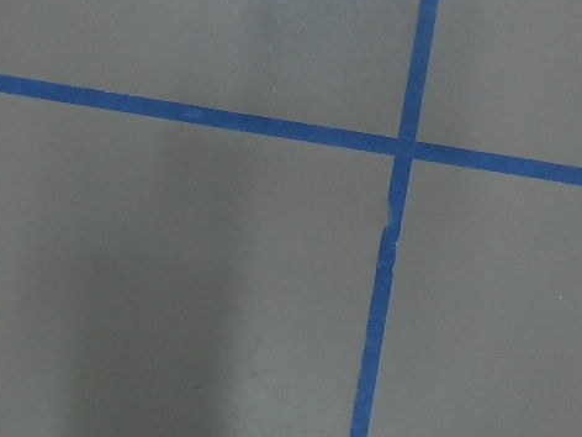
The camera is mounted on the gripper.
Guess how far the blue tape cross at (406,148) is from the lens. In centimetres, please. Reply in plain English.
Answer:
The blue tape cross at (406,148) lies at roughly 32.4 cm from the camera.
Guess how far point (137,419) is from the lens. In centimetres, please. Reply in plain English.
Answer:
Point (137,419) lies at roughly 32.1 cm from the camera.
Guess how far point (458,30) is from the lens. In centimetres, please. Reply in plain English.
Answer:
Point (458,30) lies at roughly 32.4 cm from the camera.
